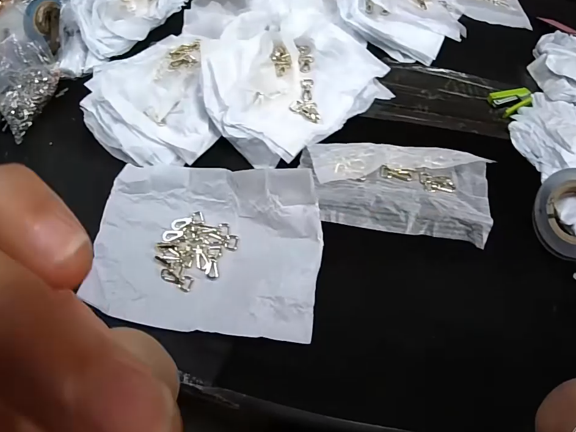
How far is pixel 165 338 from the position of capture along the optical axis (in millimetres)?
452

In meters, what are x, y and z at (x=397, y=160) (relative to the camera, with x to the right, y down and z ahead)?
(0.165, -0.084, 0.548)

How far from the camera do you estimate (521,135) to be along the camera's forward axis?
0.56 metres

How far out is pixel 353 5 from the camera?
2.167 feet

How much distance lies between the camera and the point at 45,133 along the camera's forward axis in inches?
27.69

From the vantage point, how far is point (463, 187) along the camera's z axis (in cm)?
52.6

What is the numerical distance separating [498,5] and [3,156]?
129.4cm

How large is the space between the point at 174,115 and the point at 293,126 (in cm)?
19.3

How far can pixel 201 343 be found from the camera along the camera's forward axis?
17.33 inches

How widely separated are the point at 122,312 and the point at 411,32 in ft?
2.35

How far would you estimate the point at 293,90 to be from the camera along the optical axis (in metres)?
0.60

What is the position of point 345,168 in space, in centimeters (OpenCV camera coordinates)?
(8.5, -7.0, 55.0)

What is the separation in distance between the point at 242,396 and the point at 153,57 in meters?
0.56

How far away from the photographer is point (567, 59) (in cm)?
57.5

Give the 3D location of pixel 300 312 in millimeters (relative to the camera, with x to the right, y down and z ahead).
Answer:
(13, 117, 447)

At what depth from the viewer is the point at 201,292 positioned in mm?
473
